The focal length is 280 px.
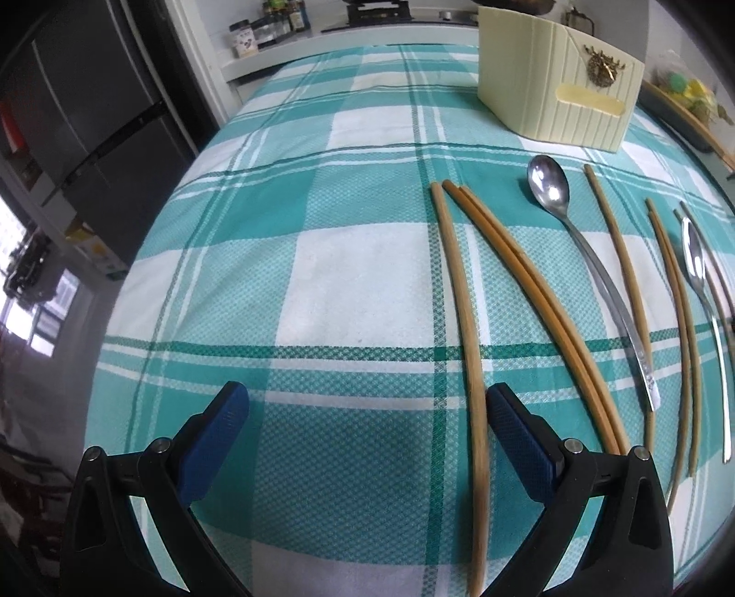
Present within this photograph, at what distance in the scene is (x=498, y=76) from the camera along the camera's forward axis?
18.1 cm

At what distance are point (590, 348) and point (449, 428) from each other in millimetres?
82

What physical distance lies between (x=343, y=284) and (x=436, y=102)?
0.802 feet

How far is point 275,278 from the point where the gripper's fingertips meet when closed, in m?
0.073

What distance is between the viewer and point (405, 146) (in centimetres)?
19.9

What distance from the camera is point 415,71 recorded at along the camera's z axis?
12.20 inches

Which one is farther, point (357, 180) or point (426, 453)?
point (357, 180)

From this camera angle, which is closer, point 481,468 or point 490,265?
point 481,468

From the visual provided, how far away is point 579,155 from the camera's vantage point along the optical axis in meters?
0.180

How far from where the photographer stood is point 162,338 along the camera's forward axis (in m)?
0.145

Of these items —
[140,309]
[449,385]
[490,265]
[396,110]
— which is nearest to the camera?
[449,385]

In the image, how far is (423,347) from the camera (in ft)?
0.402

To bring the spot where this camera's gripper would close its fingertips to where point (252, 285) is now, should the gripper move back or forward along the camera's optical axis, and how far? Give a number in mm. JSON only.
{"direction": "forward", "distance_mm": 22}

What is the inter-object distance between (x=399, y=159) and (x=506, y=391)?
0.173 metres

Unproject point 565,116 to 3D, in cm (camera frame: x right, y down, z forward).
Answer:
(17.8, -16.7, 16.3)

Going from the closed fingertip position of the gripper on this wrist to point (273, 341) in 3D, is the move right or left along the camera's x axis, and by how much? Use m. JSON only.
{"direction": "left", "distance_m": 0.045}

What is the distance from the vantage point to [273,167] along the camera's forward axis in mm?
212

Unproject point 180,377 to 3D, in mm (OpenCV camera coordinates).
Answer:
(-103, 41, 130)

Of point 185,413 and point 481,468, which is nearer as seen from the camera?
point 481,468

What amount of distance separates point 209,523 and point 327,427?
0.268ft

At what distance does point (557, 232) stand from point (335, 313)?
0.141 m

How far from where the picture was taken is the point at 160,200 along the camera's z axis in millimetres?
742

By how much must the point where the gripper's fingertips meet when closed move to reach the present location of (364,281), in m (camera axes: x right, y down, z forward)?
(0.000, -0.046, 0.012)

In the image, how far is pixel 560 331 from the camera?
11.0cm

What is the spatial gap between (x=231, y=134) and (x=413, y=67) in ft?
0.959

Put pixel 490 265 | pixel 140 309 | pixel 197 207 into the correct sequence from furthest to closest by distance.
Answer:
pixel 197 207
pixel 140 309
pixel 490 265

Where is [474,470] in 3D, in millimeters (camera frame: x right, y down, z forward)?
(43, 65, 92)
